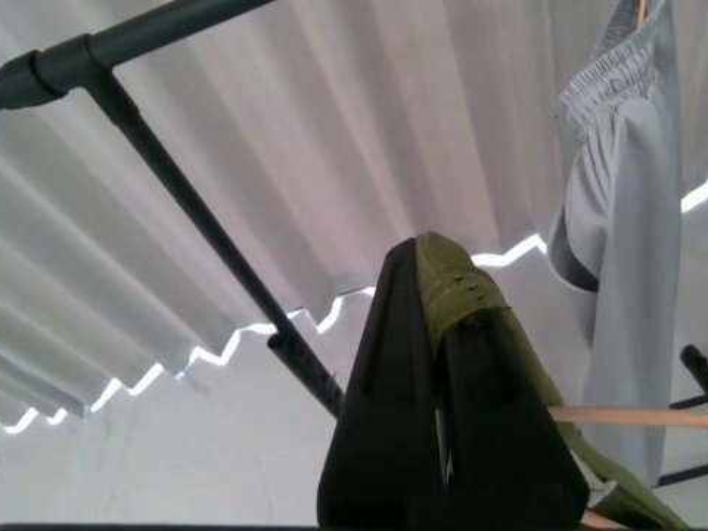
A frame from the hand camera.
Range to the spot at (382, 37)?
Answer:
Approximately 1011 millimeters.
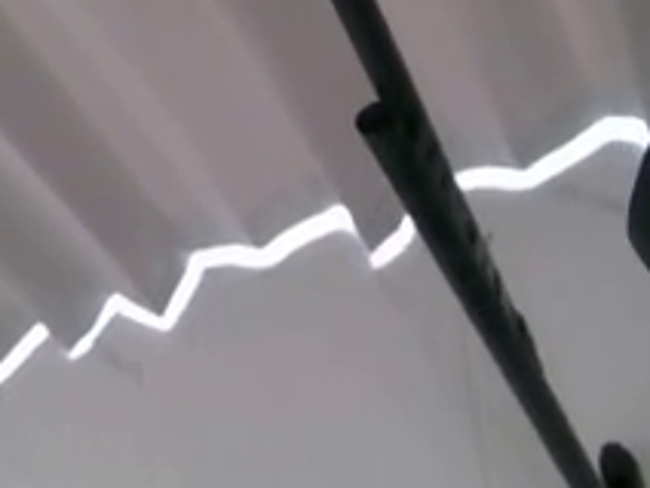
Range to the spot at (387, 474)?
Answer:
Approximately 1275 millimeters.
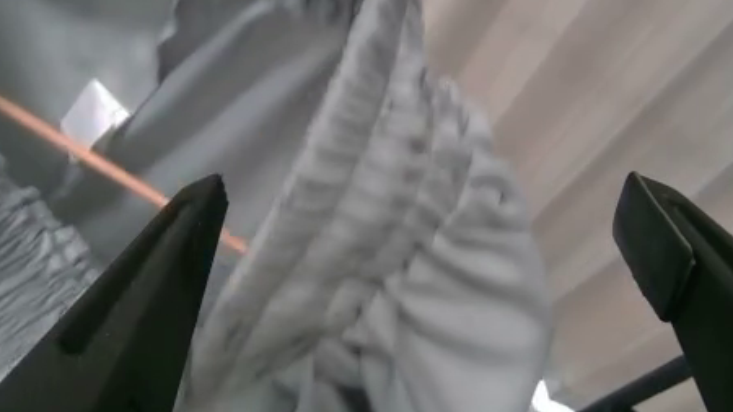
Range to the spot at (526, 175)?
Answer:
Approximately 1191 millimeters.
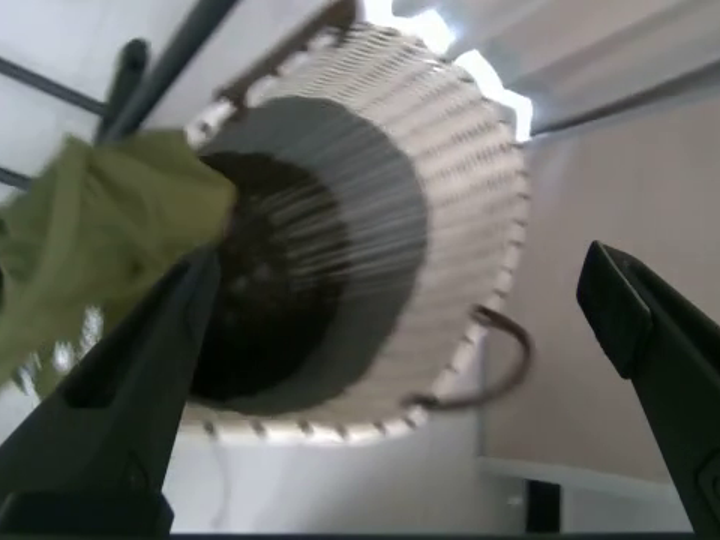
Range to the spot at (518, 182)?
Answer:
Approximately 591 millimeters.
